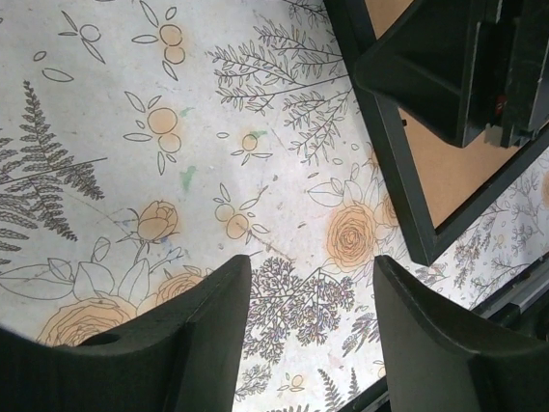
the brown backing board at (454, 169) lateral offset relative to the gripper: Right 0.097 meters
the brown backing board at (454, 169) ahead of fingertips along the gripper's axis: 0.125 meters
